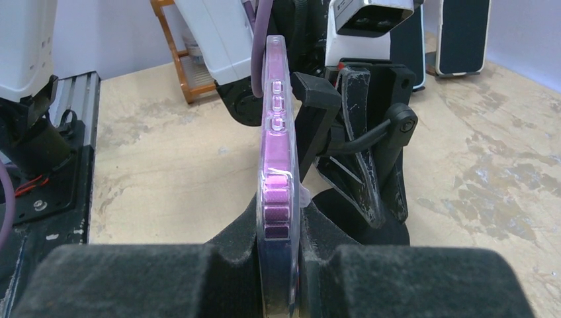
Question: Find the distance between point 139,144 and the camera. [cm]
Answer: approx. 44.2 centimetres

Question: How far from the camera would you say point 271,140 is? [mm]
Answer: approx. 83 millimetres

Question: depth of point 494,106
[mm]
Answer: approx. 441 millimetres

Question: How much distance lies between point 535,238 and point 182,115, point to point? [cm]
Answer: approx. 49.9 centimetres

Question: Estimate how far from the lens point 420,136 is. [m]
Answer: approx. 0.406 metres

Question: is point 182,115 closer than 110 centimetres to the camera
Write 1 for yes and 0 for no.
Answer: 1

